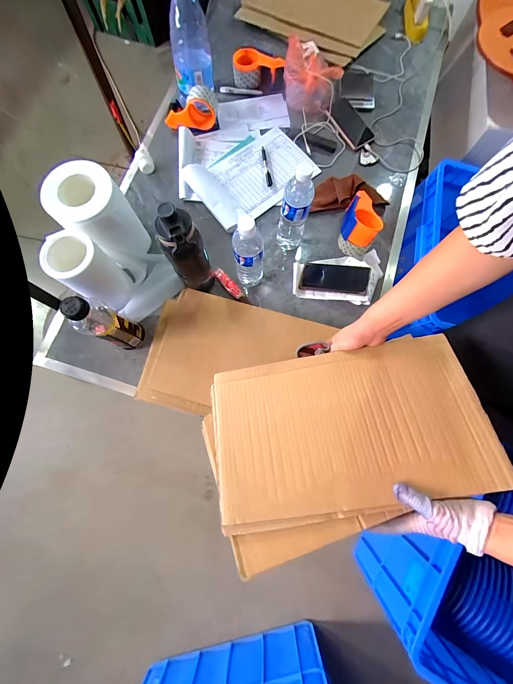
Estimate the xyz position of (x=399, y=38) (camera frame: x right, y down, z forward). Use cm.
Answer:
(47.4, -100.3, 88.3)

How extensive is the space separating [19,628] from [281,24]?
2280mm

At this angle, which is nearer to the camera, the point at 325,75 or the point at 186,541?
the point at 325,75

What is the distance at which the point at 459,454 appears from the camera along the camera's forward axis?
0.392 m

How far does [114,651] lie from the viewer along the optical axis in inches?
33.71

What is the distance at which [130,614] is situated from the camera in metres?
0.866

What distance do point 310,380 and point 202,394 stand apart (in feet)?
0.825

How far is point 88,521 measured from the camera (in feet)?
3.056

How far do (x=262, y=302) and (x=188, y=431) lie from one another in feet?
2.147

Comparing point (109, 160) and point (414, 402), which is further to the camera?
point (109, 160)

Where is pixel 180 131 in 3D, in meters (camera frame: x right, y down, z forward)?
(-0.219, -0.605, 0.768)

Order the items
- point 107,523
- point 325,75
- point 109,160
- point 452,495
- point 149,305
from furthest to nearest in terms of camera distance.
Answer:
point 109,160 → point 107,523 → point 325,75 → point 149,305 → point 452,495

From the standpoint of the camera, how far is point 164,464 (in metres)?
1.022

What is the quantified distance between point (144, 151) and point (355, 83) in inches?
27.78

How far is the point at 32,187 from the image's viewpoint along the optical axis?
55.96 inches

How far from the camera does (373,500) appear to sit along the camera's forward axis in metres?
0.392

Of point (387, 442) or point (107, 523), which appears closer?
point (387, 442)

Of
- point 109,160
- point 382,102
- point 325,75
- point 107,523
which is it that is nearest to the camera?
point 325,75

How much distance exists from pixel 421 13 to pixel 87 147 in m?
1.405

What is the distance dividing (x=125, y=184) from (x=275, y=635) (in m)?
1.487

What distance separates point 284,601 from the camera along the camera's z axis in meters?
0.940

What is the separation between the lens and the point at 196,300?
63.0 centimetres

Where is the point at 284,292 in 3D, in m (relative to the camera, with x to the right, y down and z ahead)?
(0.073, -0.128, 0.686)
